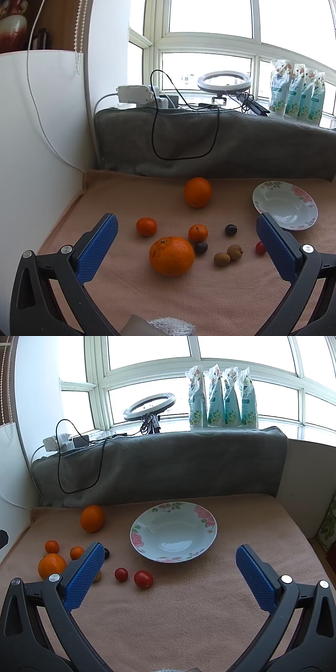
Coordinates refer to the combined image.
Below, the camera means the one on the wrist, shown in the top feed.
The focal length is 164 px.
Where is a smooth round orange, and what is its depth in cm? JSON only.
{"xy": [197, 191], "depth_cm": 35.3}
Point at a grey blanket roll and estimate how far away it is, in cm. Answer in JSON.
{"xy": [244, 149], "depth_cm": 39.5}
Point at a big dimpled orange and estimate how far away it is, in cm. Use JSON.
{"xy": [171, 256], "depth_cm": 21.0}
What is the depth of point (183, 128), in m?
0.38
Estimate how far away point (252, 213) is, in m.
0.35
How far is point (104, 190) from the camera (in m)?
0.41
